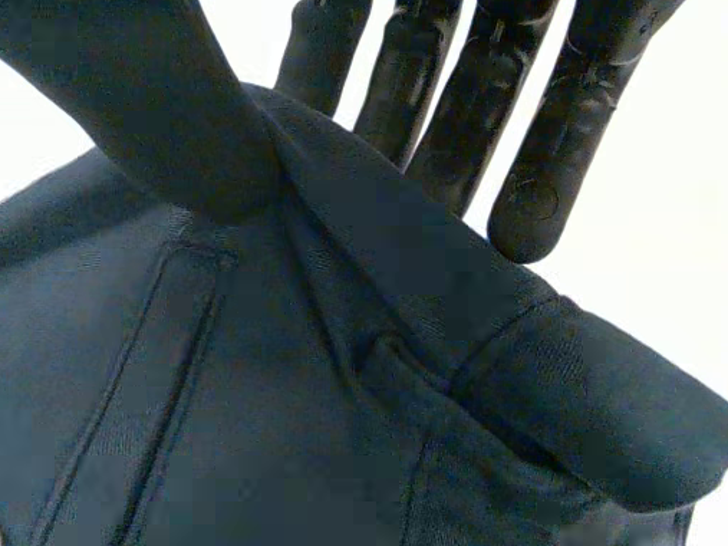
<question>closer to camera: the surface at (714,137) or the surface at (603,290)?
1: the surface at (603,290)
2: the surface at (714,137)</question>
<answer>2</answer>
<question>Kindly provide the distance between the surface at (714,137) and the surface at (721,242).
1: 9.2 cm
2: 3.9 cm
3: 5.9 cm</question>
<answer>1</answer>
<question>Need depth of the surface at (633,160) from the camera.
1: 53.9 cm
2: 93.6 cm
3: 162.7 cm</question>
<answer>1</answer>
